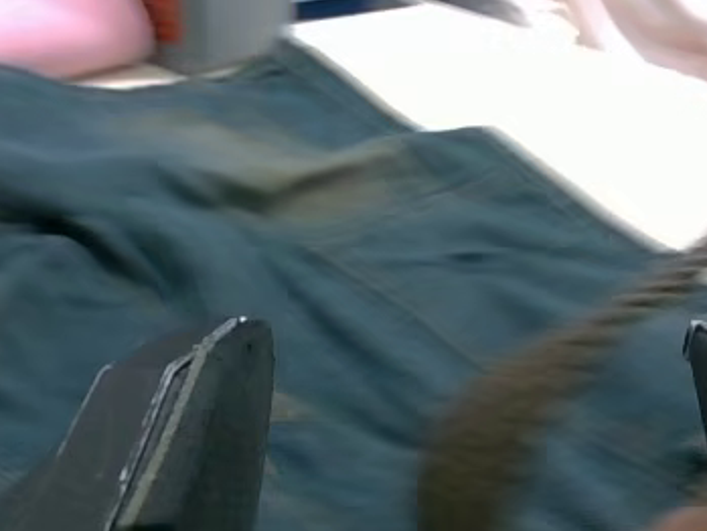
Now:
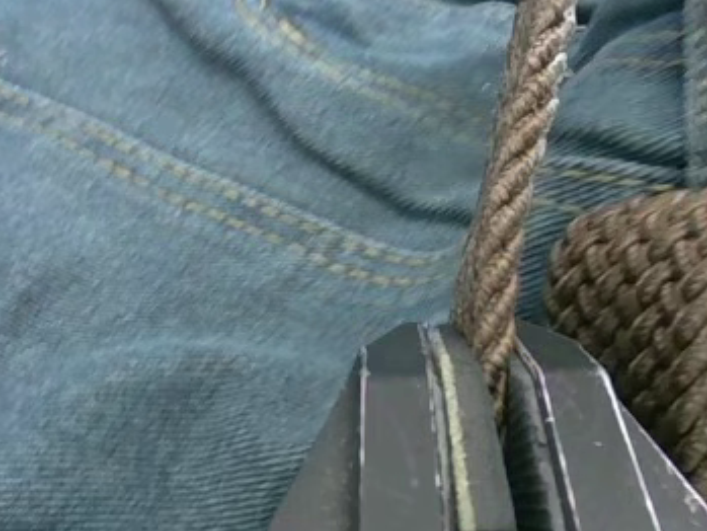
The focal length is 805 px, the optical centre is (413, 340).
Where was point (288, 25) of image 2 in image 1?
hidden
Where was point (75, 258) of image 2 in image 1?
out of view
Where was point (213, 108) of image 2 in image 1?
hidden
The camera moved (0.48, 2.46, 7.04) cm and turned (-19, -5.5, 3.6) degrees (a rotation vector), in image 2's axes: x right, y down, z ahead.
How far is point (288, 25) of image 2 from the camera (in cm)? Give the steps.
Match in image 1: hidden, so can't triangulate
Depth by eye ≈ 17.6 cm
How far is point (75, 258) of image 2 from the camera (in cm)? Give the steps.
Match in image 1: out of view, so can't triangulate
Depth by eye ≈ 13.7 cm
